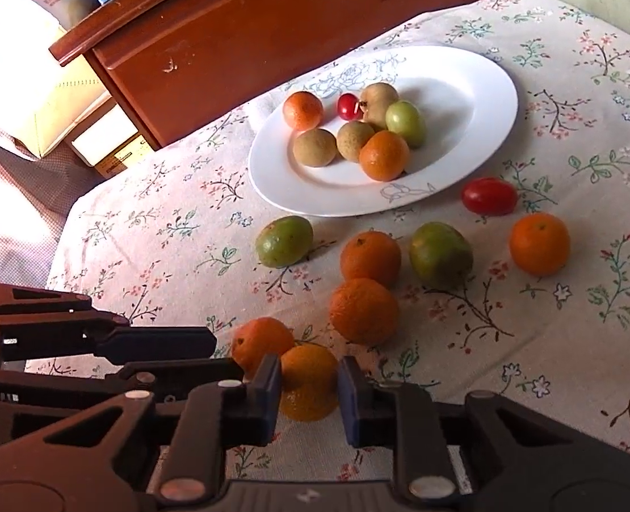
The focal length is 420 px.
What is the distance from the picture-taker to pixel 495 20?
335mm

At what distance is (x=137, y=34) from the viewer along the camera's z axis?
1.148 ft

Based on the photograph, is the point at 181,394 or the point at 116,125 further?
the point at 116,125

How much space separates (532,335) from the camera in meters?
0.167

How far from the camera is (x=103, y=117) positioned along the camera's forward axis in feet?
1.674

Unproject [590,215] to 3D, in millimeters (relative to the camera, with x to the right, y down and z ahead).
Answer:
(144, -22, 186)

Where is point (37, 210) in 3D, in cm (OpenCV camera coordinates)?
(-38.9, -6.6, 49.9)

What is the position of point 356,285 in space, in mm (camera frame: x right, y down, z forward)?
(18, 13, 185)

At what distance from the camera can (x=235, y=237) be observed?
0.940 feet

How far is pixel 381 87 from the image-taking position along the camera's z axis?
287 millimetres

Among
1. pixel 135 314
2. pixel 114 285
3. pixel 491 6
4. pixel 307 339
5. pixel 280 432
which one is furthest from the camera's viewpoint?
pixel 491 6

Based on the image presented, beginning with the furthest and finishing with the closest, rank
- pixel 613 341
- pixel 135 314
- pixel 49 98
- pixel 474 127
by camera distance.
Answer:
1. pixel 49 98
2. pixel 135 314
3. pixel 474 127
4. pixel 613 341

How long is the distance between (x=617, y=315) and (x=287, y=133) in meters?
0.270

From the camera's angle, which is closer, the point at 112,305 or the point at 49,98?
the point at 112,305

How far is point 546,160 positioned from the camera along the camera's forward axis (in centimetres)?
21.8

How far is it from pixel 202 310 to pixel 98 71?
30.1cm

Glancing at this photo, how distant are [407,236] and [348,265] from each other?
0.043 m

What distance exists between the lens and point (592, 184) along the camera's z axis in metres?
0.195

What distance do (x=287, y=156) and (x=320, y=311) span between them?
0.463ft

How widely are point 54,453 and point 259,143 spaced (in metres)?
0.300

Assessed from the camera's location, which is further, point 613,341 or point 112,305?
point 112,305

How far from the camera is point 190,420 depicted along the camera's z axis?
77 millimetres

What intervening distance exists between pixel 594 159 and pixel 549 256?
8.7 cm
